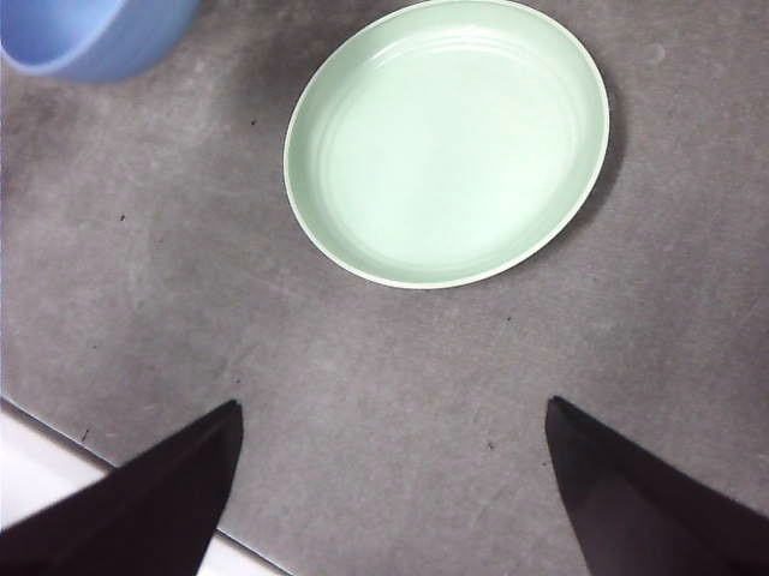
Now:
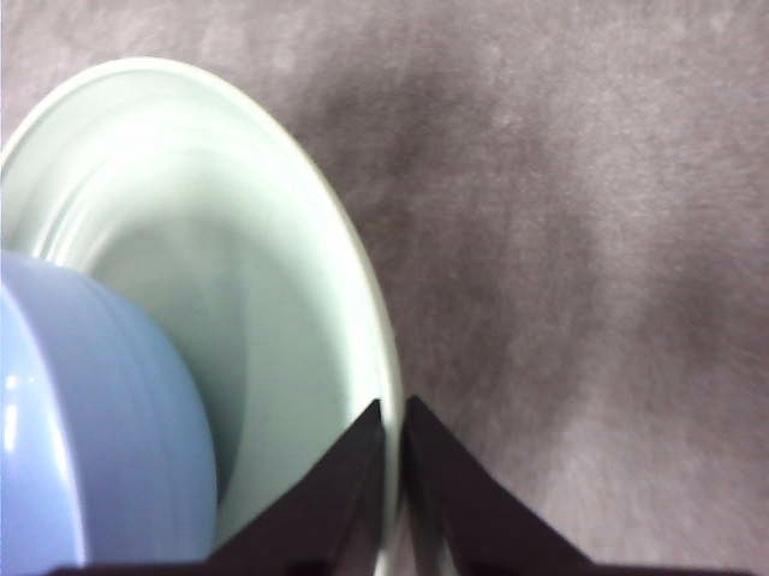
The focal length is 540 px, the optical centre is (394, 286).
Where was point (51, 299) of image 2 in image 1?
out of view
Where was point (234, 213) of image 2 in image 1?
out of view
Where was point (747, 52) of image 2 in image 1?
out of view
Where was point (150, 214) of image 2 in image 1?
out of view
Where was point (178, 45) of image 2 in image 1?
out of view
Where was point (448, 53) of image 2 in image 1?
out of view
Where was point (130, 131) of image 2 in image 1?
out of view
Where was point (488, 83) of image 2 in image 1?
out of view
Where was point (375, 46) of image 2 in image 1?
out of view
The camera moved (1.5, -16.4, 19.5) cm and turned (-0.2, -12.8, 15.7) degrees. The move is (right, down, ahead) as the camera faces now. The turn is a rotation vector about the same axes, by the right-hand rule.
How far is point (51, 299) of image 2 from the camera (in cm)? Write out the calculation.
Same point in image 1: out of view, so can't triangulate
Depth ≈ 11.8 cm
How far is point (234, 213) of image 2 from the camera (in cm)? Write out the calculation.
Same point in image 1: out of view, so can't triangulate
Depth ≈ 15.1 cm
